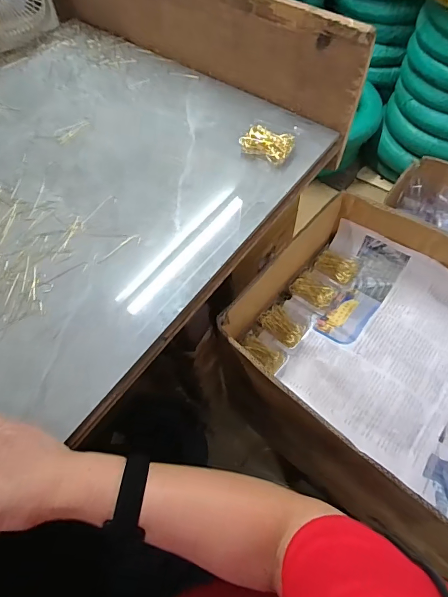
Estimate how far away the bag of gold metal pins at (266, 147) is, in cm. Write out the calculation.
Edges: (239, 137), (291, 153)
Actual size ≈ 7.9 cm
Size in the image = √((291 - 239)² + (153 - 137)²) = 54 px
Focal length ≈ 380 px
Depth = focal length × actual size / size in the image = 380 × 7.9 / 54 = 55.6 cm
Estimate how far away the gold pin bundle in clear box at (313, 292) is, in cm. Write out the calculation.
Edges: (294, 280), (331, 303)
Actual size ≈ 7.3 cm
Size in the image = √((331 - 294)² + (303 - 280)²) = 44 px
Depth = focal length × actual size / size in the image = 380 × 7.3 / 44 = 63.0 cm
